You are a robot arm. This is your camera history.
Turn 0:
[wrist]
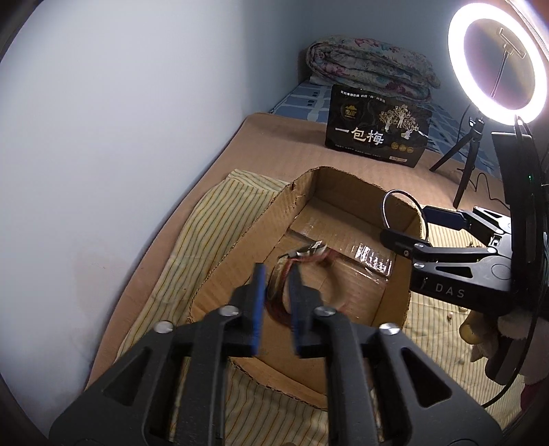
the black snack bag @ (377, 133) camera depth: 391 mm
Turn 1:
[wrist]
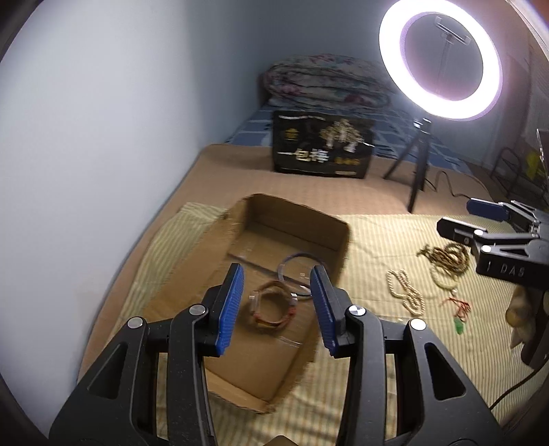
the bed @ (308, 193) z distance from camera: 438 mm
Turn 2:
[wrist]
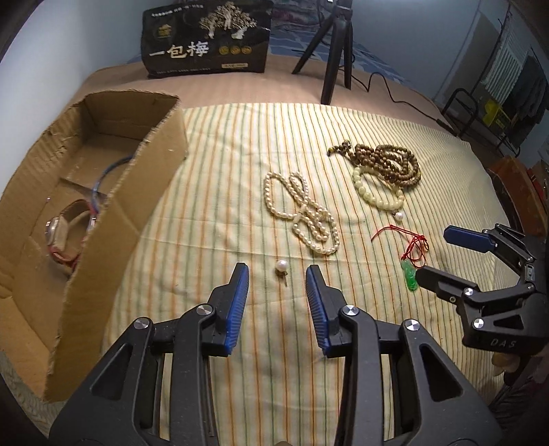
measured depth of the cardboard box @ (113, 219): 97 mm
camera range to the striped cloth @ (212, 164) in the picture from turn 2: 188 mm
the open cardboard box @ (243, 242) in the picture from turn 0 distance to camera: 207 mm
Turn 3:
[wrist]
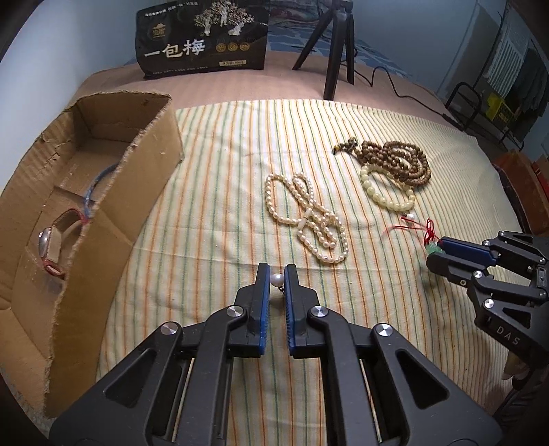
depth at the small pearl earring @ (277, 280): 120 mm
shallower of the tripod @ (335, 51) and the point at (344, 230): The point at (344, 230)
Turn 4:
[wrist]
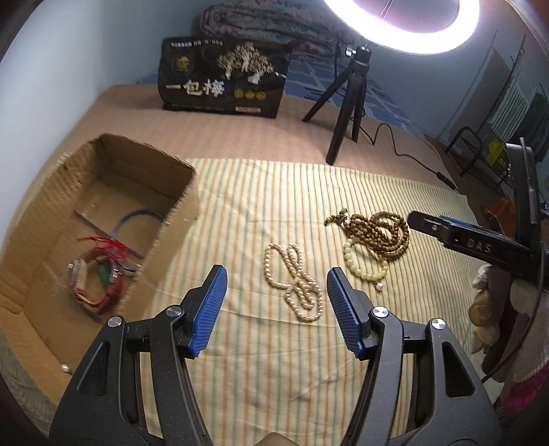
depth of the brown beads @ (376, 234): 248 mm
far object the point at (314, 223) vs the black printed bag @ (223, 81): The black printed bag @ (223, 81)
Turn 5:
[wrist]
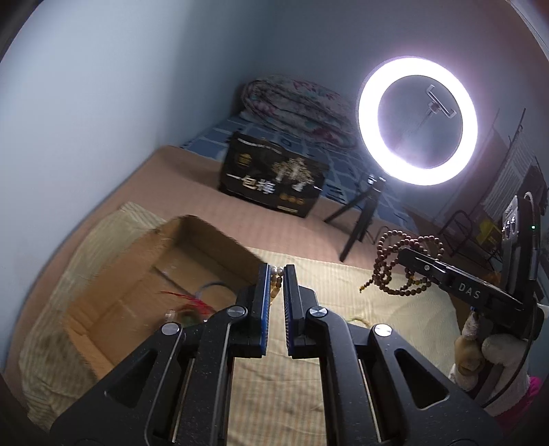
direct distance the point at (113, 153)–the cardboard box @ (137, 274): 268 mm
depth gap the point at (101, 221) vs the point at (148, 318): 68 mm
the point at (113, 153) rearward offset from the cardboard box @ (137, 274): 81 mm
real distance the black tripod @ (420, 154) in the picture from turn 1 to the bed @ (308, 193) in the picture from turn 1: 260 mm
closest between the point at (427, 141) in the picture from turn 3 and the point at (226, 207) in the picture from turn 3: The point at (226, 207) in the picture from turn 3
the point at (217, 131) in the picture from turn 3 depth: 200 mm
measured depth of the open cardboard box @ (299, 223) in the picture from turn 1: 321 mm
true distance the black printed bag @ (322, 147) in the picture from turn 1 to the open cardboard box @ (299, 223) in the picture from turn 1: 217 mm
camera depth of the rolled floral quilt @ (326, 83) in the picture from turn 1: 918 mm
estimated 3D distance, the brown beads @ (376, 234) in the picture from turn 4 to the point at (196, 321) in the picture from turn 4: 240 mm
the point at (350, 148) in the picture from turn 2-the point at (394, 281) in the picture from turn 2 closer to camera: The point at (394, 281) in the picture from turn 2
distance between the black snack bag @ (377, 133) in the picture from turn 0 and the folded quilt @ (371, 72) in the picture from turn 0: 744 mm
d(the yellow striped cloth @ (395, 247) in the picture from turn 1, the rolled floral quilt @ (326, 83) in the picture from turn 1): 961 mm
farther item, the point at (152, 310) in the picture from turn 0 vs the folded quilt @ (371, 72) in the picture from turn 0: The folded quilt @ (371, 72) in the picture from turn 0
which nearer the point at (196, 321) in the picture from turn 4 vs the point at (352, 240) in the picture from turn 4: The point at (196, 321) in the picture from turn 4
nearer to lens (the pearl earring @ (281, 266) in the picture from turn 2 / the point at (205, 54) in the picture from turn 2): The pearl earring @ (281, 266) in the picture from turn 2
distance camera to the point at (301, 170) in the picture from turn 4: 292 mm
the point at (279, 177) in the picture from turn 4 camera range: 275 mm
